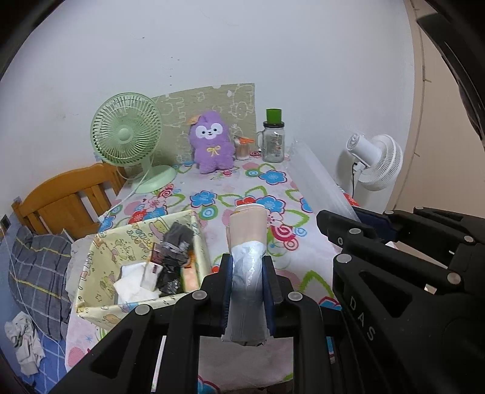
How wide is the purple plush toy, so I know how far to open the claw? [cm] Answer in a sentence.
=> It's about 13.2 cm across.
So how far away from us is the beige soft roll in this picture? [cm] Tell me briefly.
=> Roughly 12.6 cm from the viewpoint.
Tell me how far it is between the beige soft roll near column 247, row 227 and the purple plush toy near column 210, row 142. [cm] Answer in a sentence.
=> I'd say 51.4 cm.
